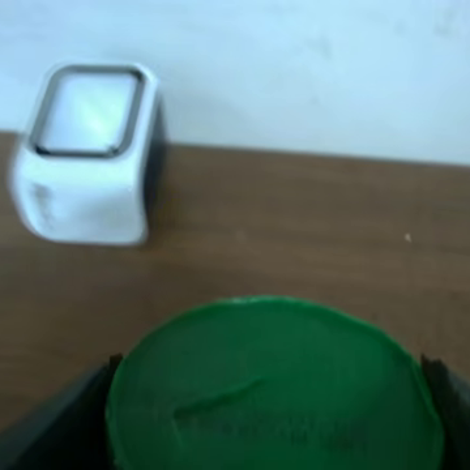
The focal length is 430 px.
(1) What vertical offset, in the gripper frame, lies between the green-lidded jar seen at <266, 384> and the gripper's approach axis in mm?
Solution: up 11 mm
